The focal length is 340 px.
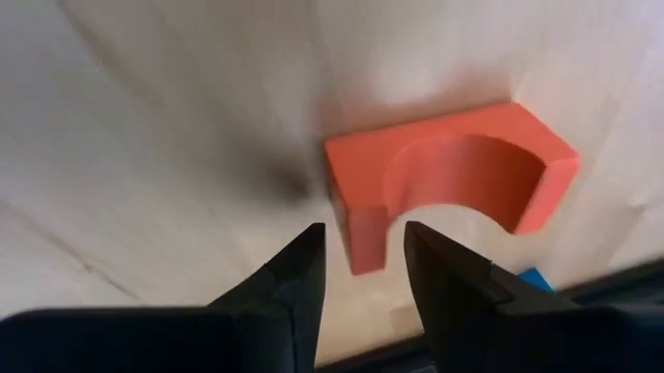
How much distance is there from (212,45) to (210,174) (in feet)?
0.14

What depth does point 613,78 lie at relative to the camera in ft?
0.38

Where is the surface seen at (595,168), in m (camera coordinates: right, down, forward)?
(0.117, -0.009, 0.149)

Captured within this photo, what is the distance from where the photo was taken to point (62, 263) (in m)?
0.12

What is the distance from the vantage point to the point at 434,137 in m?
0.10

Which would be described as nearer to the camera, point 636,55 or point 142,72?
point 142,72

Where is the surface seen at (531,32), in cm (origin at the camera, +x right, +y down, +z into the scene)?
(5.8, -4.5, 9.8)

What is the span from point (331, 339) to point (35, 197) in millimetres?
168

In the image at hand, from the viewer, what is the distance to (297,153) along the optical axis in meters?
0.11

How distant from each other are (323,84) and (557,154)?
65mm

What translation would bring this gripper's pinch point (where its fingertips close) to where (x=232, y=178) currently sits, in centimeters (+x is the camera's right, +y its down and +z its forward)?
(-4.3, -2.1, 0.2)

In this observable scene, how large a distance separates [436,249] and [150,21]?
0.09 meters

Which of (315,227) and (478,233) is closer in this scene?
(315,227)

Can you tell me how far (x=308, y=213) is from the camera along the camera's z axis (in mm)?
130

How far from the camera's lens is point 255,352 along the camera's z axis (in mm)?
42

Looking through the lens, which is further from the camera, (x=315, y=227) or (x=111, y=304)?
(x=111, y=304)

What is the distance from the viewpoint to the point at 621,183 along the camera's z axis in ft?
0.53

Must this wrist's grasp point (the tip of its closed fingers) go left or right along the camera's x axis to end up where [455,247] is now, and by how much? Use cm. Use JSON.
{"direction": "right", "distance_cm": 2.1}

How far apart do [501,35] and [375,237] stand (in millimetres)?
68

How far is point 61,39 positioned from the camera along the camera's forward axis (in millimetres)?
75

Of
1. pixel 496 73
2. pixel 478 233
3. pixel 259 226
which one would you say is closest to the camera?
pixel 496 73

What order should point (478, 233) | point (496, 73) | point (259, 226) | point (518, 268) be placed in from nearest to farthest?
point (496, 73) < point (259, 226) < point (478, 233) < point (518, 268)

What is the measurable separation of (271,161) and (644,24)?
124 millimetres

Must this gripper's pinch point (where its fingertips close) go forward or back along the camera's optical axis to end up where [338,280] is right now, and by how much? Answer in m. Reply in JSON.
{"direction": "forward", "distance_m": 0.057}

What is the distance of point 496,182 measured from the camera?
0.332ft

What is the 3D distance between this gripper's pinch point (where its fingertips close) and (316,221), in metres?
0.03

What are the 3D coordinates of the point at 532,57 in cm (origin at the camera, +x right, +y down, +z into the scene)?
(6.2, -4.0, 10.4)
